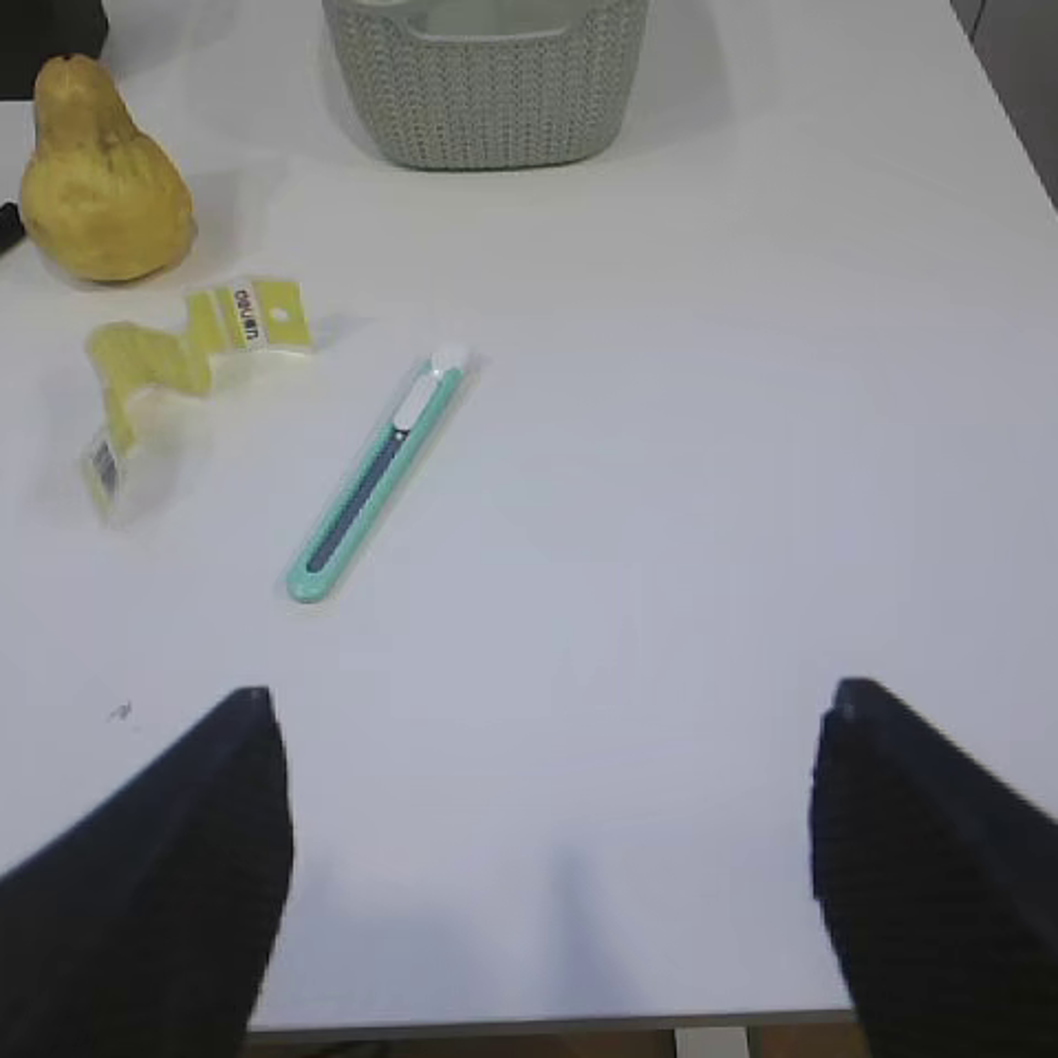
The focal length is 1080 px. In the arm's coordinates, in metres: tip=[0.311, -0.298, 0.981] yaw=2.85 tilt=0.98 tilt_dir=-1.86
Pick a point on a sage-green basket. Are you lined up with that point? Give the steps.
Sage-green basket: at (459, 82)
Going straight down, the gripper lands at: (536, 982)
Offset right in the picture ≈ -0.031 m
Offset up in the picture ≈ 0.363 m
Picture right, in the arm's axes = (cos(yaw), sin(yaw)) = (cos(2.85), sin(2.85)) = (-0.958, 0.287)
Picture up, in the arm's axes = (-sin(yaw), cos(yaw)) = (-0.287, -0.958)
Move = offset right · picture right + offset up · picture up = -0.031 · (-0.958, 0.287) + 0.363 · (-0.287, -0.958) = (-0.074, -0.357) m
Goal = tip + move = (0.311, -0.298) + (-0.074, -0.357) = (0.237, -0.655) m
Length of the move = √((-0.074)² + (-0.357)²) = 0.365 m
Lined up (within 0.02 m)? 0.365 ≥ 0.02, so no
